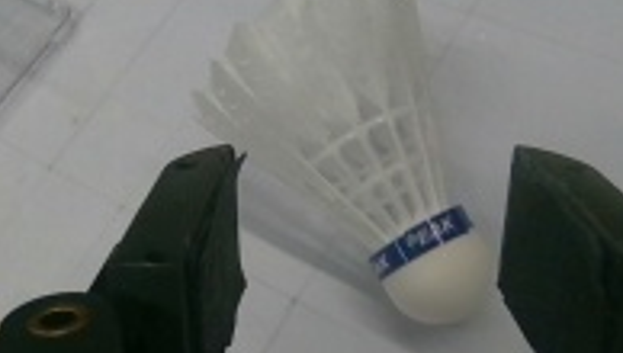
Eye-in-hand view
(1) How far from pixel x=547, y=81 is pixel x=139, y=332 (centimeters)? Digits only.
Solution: 15.6
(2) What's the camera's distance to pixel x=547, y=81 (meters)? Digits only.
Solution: 0.197
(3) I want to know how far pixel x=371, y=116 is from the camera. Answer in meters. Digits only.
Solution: 0.154
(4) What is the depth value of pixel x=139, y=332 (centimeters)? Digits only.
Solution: 7.4
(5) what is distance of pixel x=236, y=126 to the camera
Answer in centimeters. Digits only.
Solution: 16.6
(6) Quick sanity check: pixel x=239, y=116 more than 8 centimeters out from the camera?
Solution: Yes.
